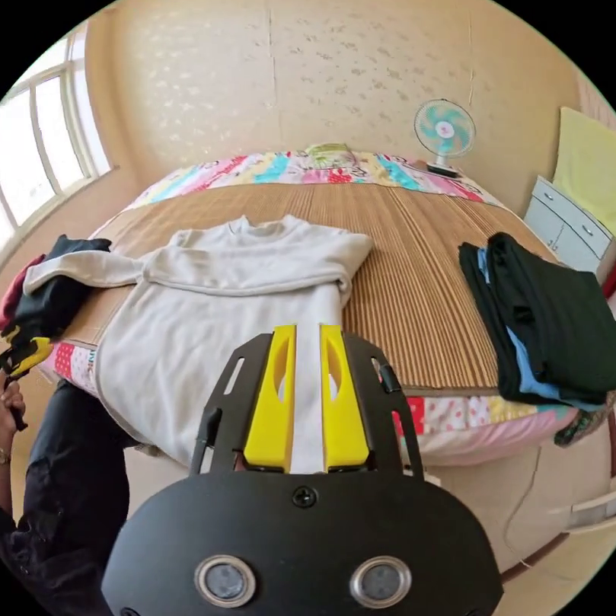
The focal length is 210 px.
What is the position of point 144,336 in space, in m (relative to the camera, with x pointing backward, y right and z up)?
(-0.325, -0.308, -0.045)

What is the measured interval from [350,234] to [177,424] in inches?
19.63

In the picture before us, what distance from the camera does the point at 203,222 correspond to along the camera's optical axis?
0.70m

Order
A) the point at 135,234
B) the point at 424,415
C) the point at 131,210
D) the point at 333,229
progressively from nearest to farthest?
the point at 424,415, the point at 333,229, the point at 135,234, the point at 131,210

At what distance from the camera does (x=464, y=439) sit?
23.1 cm

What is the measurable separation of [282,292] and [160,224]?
30.54 inches

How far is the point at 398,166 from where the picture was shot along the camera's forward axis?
1233 millimetres

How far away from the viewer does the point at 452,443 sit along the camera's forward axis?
23.2 centimetres

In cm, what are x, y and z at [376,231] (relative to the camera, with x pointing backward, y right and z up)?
(-58.4, 19.9, 22.4)

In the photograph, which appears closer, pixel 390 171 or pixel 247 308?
pixel 247 308

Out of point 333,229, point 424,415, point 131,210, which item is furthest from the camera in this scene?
point 131,210

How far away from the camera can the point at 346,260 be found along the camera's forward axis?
0.43 metres

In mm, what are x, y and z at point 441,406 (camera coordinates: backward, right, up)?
(-258, 202, -142)

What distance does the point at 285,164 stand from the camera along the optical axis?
1287mm

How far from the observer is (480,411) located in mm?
246

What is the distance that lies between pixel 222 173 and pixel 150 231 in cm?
81.1

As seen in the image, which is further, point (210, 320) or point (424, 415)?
point (210, 320)

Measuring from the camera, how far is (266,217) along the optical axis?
67.7 cm

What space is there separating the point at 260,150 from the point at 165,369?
197.5 cm

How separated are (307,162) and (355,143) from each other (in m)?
0.56

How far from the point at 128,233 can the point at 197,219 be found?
427 mm

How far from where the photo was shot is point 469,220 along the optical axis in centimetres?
67.1

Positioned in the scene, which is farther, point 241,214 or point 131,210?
point 131,210
